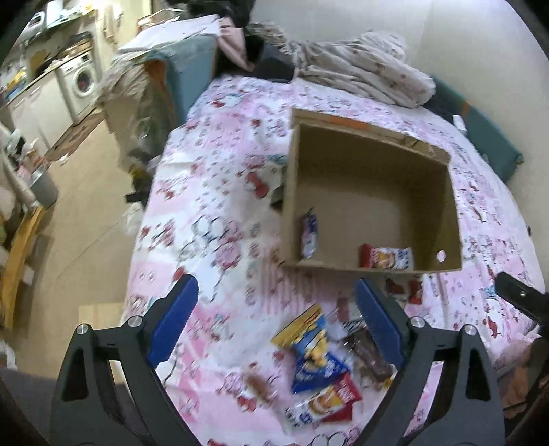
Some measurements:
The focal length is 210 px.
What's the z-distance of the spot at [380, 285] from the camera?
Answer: The photo places the spot at [380, 285] at a depth of 302 mm.
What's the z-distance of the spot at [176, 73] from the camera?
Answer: The photo places the spot at [176, 73] at a depth of 346 mm.
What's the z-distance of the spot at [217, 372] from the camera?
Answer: The photo places the spot at [217, 372] at a depth of 204 mm.
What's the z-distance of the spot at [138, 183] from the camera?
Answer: The photo places the spot at [138, 183] at a depth of 639 mm.
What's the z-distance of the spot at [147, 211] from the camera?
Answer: The photo places the spot at [147, 211] at a depth of 358 mm.
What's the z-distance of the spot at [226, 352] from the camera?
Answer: The photo places the spot at [226, 352] at a depth of 222 mm.
